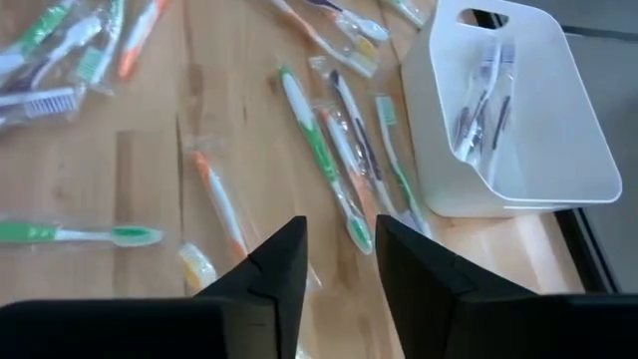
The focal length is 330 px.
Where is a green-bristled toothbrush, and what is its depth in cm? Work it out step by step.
Pixel: (306, 120)
Opposite edges: (280, 68), (370, 253)
Size in pixels = sqrt((370 - 280)^2 + (253 - 68)^2) = 206 px
Real size ≈ 18.4 cm
Distance = focal length * real size / size in pixels = 330 * 18.4 / 206 = 29.5 cm
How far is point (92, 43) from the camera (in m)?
0.251
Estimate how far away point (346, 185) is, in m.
0.274
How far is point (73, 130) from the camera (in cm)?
23.6
